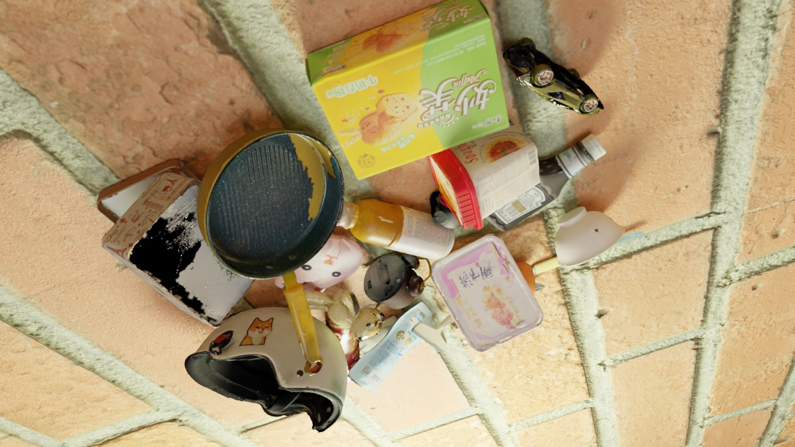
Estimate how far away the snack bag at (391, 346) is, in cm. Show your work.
Opposite edges: (428, 308), (357, 384)
True span ≈ 19.5 cm
Span in pixels = √((428 - 357)² + (384 - 308)²) = 104 px
Focal length ≈ 570 px
Depth = focal length · true span / span in pixels = 570 · 19.5 / 104 = 106.9 cm
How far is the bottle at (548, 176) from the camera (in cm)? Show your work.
Opposite edges: (495, 227), (595, 137)
True span ≈ 20.1 cm
Span in pixels = √((595 - 495)² + (227 - 137)²) = 135 px
Depth = focal length · true span / span in pixels = 570 · 20.1 / 135 = 84.9 cm
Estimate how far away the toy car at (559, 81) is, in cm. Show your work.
Opposite edges: (506, 49), (599, 112)
True span ≈ 13.9 cm
Span in pixels = √((599 - 506)² + (112 - 49)²) = 112 px
Depth = focal length · true span / span in pixels = 570 · 13.9 / 112 = 70.7 cm
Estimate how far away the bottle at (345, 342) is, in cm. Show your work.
Opposite edges: (326, 313), (352, 367)
True span ≈ 10.9 cm
Span in pixels = √((352 - 326)² + (367 - 313)²) = 60 px
Depth = focal length · true span / span in pixels = 570 · 10.9 / 60 = 103.5 cm
